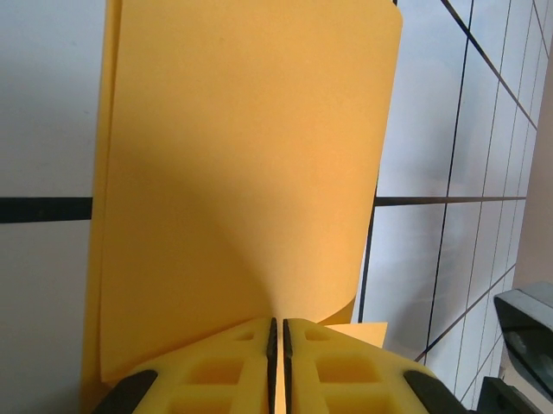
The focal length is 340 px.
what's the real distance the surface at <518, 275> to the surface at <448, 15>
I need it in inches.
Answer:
20.0in
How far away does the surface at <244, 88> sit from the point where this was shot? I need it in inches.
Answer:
3.2in
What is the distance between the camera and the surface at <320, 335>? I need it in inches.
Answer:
3.1in
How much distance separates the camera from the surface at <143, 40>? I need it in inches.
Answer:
2.5in
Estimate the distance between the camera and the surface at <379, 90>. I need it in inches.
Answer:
5.0in
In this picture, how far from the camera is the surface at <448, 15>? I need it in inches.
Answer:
6.9in
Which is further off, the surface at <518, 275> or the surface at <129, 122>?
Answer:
the surface at <518, 275>
